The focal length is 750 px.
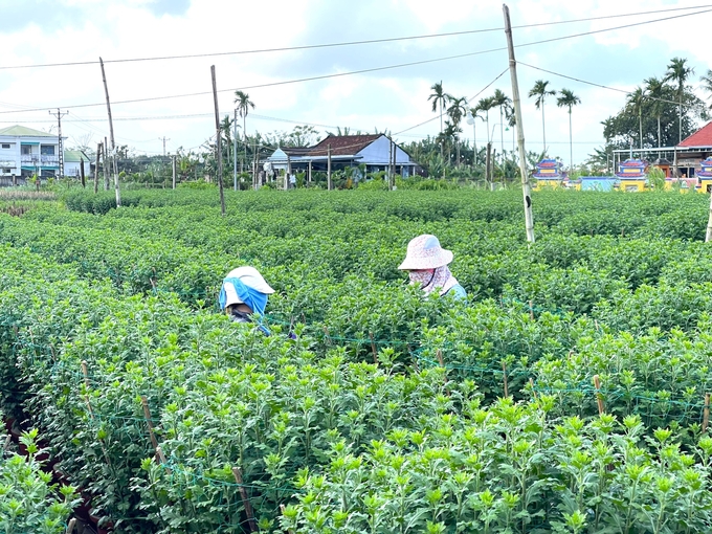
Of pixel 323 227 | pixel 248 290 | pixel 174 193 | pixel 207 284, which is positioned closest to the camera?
pixel 248 290

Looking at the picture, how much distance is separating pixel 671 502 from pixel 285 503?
2013mm

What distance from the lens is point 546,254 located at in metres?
11.2

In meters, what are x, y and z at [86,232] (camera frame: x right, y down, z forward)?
(-5.37, -0.68, 14.91)

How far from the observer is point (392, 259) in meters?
10.4

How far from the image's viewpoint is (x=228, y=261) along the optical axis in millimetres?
10312

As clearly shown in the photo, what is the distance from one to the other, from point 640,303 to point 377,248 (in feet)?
17.6

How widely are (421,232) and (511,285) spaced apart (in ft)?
16.9

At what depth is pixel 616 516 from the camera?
10.4 feet

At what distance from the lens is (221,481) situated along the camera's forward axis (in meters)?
4.02

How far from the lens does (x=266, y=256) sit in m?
12.0

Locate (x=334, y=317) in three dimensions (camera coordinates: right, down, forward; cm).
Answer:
(-21, 49, 715)

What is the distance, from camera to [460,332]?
6.12 m

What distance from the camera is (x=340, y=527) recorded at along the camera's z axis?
10.3 feet

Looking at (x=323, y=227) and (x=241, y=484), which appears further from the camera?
(x=323, y=227)

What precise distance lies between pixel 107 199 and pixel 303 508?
111ft

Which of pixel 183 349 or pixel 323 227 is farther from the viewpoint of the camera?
pixel 323 227

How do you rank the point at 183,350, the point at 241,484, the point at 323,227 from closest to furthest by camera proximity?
1. the point at 241,484
2. the point at 183,350
3. the point at 323,227

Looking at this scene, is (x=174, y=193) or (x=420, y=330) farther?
(x=174, y=193)

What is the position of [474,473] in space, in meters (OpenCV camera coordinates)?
(0.53, 0.93, 3.36)

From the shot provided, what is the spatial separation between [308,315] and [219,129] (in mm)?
17111

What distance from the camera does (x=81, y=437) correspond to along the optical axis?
5.40 meters

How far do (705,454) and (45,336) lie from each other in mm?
5688
